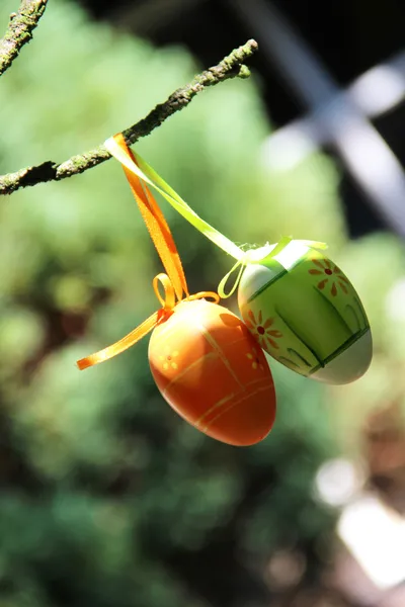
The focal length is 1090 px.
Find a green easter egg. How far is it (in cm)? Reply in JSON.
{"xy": [307, 315], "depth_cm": 41.4}
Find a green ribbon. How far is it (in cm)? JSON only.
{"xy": [199, 223], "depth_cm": 39.9}
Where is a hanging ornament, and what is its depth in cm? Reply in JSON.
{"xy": [196, 345], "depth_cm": 41.2}
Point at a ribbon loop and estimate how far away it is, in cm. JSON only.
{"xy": [167, 290], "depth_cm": 41.6}
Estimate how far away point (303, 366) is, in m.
0.420
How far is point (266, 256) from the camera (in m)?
0.420
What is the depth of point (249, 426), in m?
0.420
